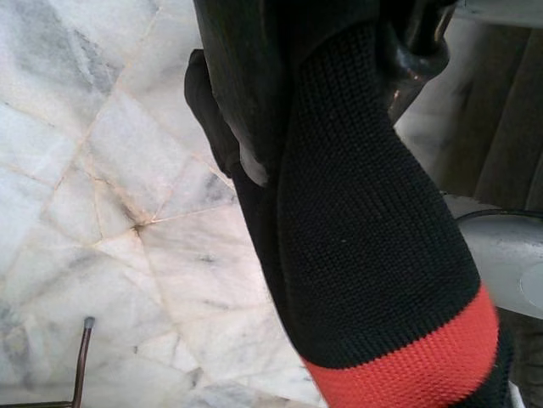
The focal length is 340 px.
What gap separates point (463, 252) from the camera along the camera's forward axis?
6.4 cm

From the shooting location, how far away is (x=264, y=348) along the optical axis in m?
1.17

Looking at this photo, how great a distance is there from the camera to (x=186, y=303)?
1.03m

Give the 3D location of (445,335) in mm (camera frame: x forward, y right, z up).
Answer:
(60, 31, -22)

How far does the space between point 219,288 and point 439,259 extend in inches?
39.78

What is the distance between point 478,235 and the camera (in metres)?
0.27

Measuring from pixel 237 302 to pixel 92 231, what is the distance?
1.533 feet

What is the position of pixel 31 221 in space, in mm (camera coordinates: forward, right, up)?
(837, -597, -22)

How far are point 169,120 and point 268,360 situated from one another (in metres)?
0.88

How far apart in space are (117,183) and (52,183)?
148 millimetres

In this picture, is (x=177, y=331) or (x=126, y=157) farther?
(x=177, y=331)

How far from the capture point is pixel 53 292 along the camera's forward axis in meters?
0.93

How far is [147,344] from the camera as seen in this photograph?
1.08 meters

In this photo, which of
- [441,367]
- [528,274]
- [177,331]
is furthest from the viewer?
[177,331]

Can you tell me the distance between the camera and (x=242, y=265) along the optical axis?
100.5cm

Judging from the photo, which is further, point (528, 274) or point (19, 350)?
point (19, 350)

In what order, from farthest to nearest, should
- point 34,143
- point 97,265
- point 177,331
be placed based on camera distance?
point 177,331 → point 97,265 → point 34,143

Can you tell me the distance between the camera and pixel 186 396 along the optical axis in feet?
4.00

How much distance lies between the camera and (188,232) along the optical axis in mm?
930

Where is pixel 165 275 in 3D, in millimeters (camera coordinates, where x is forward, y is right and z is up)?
(973, -307, -182)

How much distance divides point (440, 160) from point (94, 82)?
854mm

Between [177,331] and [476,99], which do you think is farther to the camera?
[177,331]

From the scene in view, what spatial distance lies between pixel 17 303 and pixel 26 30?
0.69m
